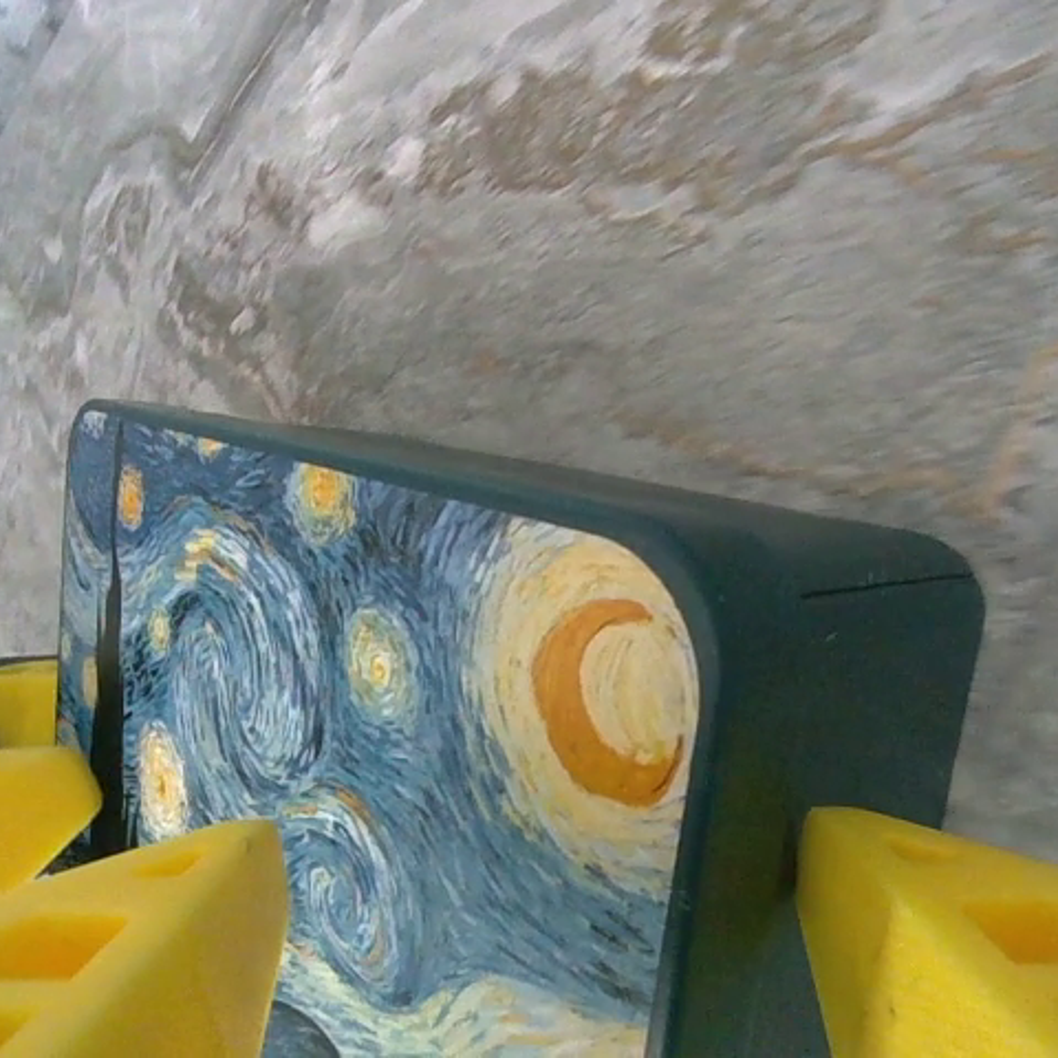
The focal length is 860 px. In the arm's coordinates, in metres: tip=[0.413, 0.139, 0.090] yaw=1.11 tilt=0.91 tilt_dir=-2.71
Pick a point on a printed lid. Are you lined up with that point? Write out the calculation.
Printed lid: at (397, 706)
Going straight down, the gripper lands at: (561, 849)
Gap right in the picture ~ -0.031 m
Gap up in the picture ~ 0.013 m
Picture right, in the arm's axes = (cos(yaw), sin(yaw)) = (cos(1.11), sin(1.11)) = (0.445, 0.896)
Picture up, in the arm's axes = (-sin(yaw), cos(yaw)) = (-0.896, 0.445)
Move = gap right * picture right + gap up * picture up = -0.031 * (0.445, 0.896) + 0.013 * (-0.896, 0.445) = (-0.025, -0.022) m
Target = tip + move = (0.413, 0.139) + (-0.025, -0.022) = (0.388, 0.117) m
Length of the move = sqrt((-0.025)**2 + (-0.022)**2) = 0.033 m
Lined up (within 0.02 m)? 0.033 >= 0.02, so no
